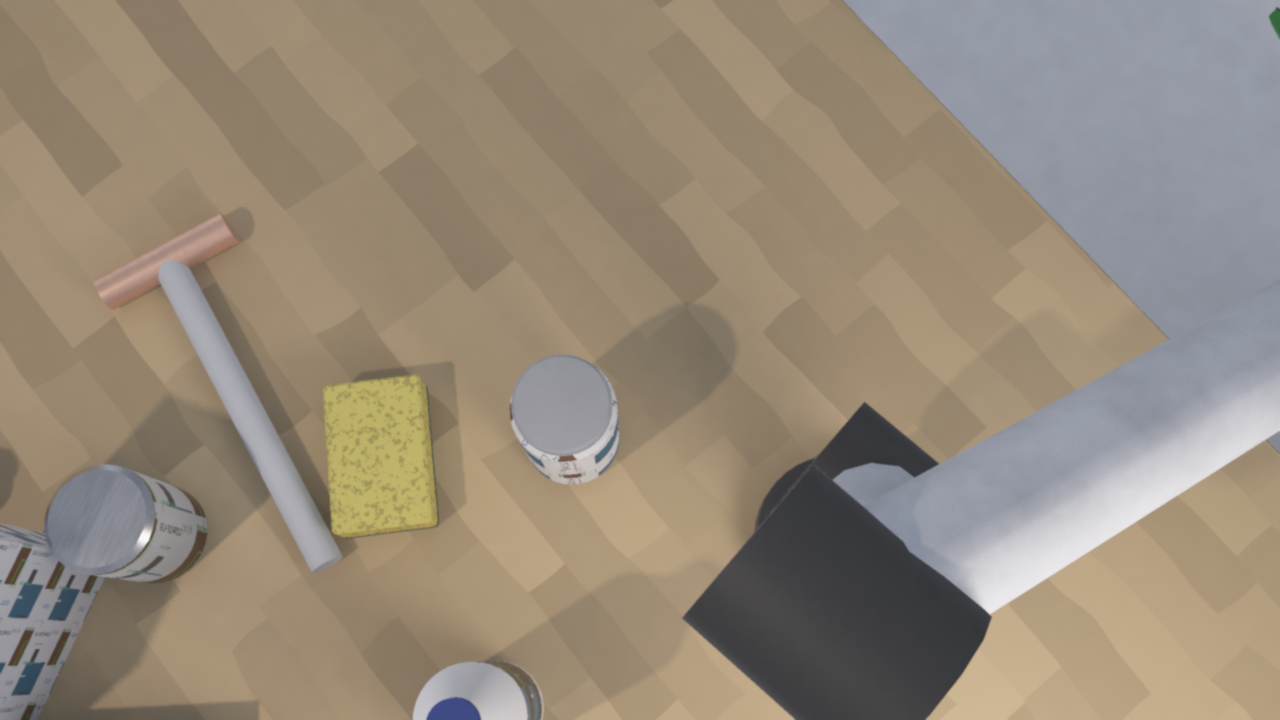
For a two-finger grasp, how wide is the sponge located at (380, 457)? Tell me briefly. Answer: 0.077 m wide.
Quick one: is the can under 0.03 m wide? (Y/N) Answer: N
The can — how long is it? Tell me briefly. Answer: It's 0.117 m long.
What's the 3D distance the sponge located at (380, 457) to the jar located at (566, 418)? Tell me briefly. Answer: Around 0.174 m, point to point.
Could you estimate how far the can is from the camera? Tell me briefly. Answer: Depth: 0.801 m.
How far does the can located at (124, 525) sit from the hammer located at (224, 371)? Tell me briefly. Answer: Roughly 0.154 m in a straight line.
